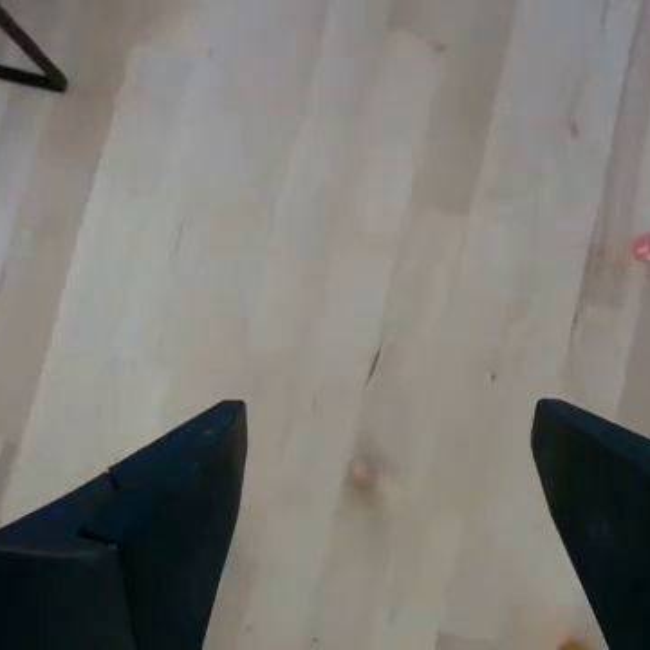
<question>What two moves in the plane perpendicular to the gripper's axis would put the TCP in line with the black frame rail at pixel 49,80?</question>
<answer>8.8 inches to the left; 3.3 inches up</answer>
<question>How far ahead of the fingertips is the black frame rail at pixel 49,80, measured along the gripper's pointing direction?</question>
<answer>14.9 inches</answer>
